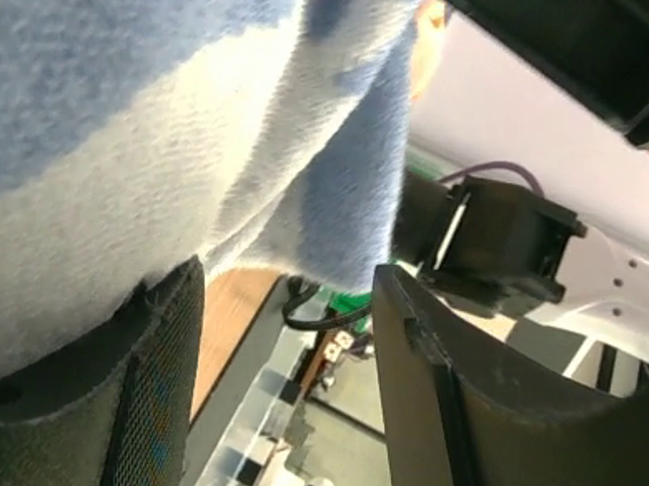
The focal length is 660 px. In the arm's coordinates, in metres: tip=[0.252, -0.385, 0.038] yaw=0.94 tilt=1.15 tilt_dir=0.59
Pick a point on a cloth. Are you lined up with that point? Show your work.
Cloth: pixel (162, 92)
Spot straight below the gripper: (231, 240)
Error right in the image ≈ 0.002 m
Error up in the image ≈ 0.060 m
Image right, in the arm's axes = (cos(yaw), sin(yaw)) = (cos(0.94), sin(0.94)) = (0.590, 0.808)
Image up, in the arm's axes = (-sin(yaw), cos(yaw)) = (-0.808, 0.590)
Move = error right * image right + error up * image up = 0.002 * (0.590, 0.808) + 0.060 * (-0.808, 0.590) = (-0.047, 0.037) m
New position = tip + move = (0.252, -0.385) + (-0.047, 0.037) = (0.205, -0.348) m
Distance to move = sqrt((-0.047)^2 + 0.037^2) = 0.060 m
Lined up (within 0.02 m)? 0.060 >= 0.02, so no
